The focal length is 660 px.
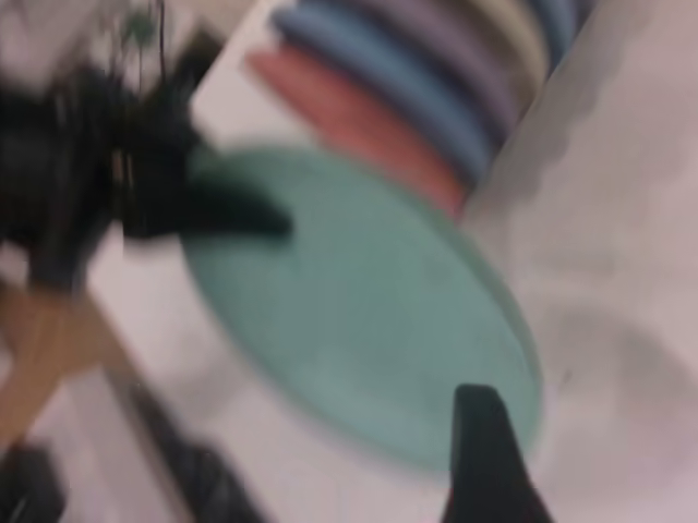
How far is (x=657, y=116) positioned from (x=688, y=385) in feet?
0.594

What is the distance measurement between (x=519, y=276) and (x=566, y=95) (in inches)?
5.66

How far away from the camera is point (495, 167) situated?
51.5cm

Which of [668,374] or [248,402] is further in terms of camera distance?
[248,402]

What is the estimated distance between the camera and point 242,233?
0.309 m

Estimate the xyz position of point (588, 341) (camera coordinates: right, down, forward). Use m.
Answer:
(0.156, 0.047, 0.425)

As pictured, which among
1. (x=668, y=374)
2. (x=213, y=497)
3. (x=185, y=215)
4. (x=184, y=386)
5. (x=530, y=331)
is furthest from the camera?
(x=184, y=386)

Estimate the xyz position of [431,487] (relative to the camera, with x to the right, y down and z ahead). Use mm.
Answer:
(61, 152, 458)

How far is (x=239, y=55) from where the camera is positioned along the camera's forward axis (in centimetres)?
82.1

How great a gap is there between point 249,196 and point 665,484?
279 mm

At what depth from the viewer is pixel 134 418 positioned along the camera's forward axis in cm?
60.6

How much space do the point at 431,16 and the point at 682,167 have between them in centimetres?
19.1

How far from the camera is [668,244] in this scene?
0.414 m

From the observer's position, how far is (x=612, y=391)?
40.6cm

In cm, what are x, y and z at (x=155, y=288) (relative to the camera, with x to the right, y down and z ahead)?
(-21.5, 2.4, 76.4)

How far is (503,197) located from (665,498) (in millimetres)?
230

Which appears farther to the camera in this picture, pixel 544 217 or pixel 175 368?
pixel 175 368

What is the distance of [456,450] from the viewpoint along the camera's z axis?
0.102 meters

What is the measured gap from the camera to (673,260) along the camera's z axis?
40.8 cm

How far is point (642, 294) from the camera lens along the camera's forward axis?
41.3cm

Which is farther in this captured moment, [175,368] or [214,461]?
[175,368]

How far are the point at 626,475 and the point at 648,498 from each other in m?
0.016

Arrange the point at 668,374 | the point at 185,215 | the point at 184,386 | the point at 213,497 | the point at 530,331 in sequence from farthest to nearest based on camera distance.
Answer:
1. the point at 184,386
2. the point at 213,497
3. the point at 530,331
4. the point at 668,374
5. the point at 185,215
